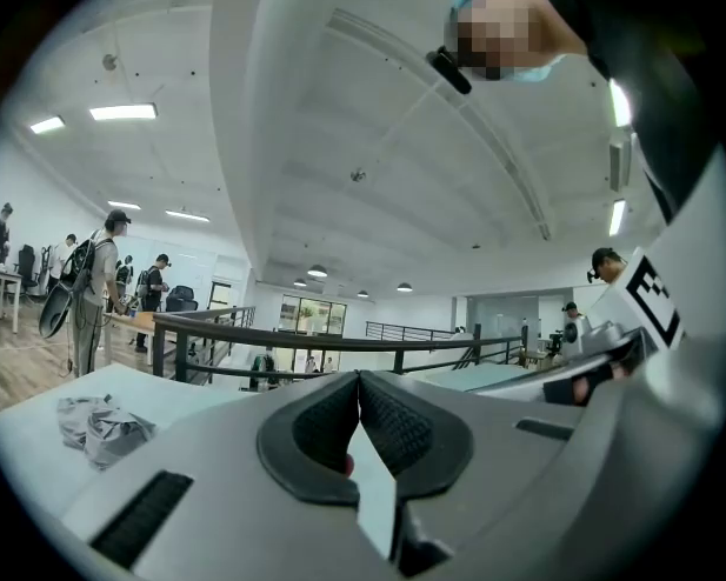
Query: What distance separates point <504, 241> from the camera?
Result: 167.2 in
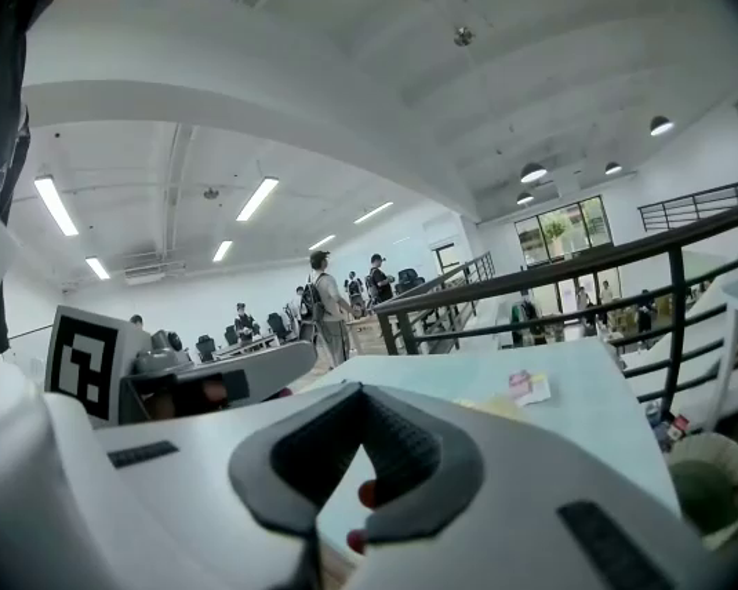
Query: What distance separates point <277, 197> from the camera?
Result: 164.6 in
